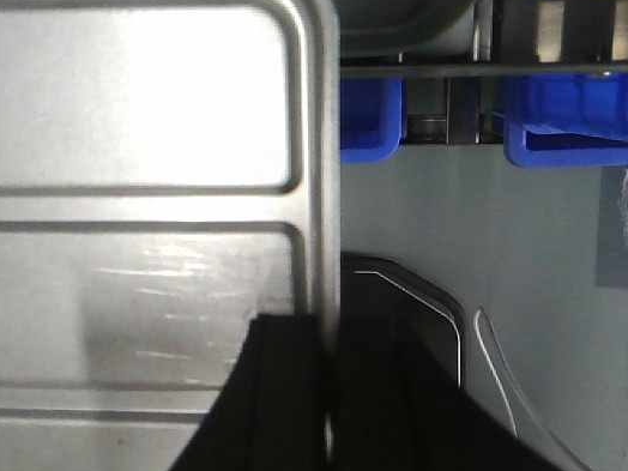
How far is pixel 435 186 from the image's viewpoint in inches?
37.86

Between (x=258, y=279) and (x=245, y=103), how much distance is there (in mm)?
38

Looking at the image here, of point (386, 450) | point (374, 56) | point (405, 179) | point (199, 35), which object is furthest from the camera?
point (405, 179)

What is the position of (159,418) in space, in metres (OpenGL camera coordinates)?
(-0.036, -0.043, -0.145)

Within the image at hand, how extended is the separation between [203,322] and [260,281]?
0.057 feet

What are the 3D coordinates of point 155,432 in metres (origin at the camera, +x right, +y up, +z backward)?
(-0.038, -0.046, -0.146)

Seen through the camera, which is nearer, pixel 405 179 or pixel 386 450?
pixel 386 450

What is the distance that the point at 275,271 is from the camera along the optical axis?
0.427ft

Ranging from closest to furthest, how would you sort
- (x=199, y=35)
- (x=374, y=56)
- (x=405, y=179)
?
(x=199, y=35) → (x=374, y=56) → (x=405, y=179)

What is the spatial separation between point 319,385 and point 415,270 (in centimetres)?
90.8

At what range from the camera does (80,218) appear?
0.13m

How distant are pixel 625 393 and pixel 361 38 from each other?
0.91 m

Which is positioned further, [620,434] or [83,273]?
[620,434]

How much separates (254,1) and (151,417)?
98 millimetres

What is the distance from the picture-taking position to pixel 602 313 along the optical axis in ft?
2.98

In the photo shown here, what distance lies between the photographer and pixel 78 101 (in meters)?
0.12

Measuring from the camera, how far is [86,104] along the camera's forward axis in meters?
0.12

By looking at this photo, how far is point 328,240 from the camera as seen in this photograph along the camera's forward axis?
12.5 centimetres

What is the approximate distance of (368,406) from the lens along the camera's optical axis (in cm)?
8.8

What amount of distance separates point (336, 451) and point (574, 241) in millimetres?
972

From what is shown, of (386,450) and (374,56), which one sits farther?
(374,56)

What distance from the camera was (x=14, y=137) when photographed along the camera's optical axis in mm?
129

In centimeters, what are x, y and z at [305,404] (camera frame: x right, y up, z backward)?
(-0.1, -2.4, -8.8)
